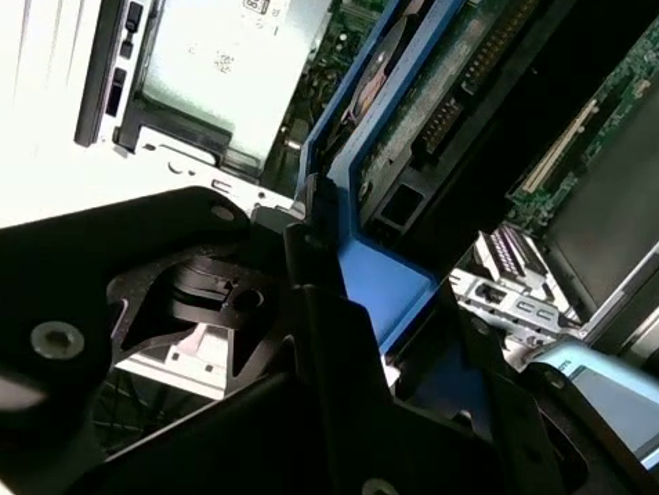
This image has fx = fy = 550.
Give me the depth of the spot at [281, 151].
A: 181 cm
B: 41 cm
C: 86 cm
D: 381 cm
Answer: B
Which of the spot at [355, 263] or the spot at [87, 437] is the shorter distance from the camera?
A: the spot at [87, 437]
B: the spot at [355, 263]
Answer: A
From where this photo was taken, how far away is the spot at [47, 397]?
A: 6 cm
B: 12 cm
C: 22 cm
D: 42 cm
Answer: A
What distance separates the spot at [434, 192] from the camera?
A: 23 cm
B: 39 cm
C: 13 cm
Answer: C
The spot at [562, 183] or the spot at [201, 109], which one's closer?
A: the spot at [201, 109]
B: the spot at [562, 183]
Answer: A
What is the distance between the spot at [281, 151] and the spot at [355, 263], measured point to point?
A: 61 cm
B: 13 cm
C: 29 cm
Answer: C
